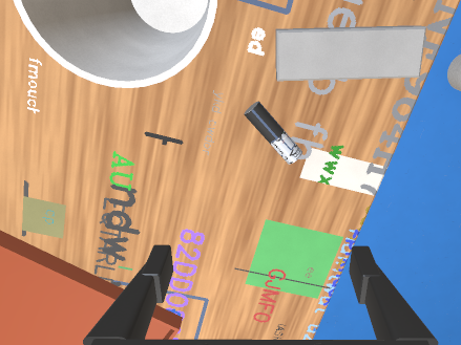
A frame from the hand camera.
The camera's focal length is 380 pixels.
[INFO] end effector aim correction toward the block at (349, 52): 56 mm to the right, 69 mm up.
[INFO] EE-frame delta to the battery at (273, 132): 8 mm to the right, 14 mm up, 119 mm forward.
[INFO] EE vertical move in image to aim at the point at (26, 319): Down.
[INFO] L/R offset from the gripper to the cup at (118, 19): 82 mm to the left.
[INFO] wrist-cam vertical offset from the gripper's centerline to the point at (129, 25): 87 mm up.
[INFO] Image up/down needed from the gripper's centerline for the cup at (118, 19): Up.
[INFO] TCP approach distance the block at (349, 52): 119 mm.
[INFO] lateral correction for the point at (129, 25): 78 mm to the left.
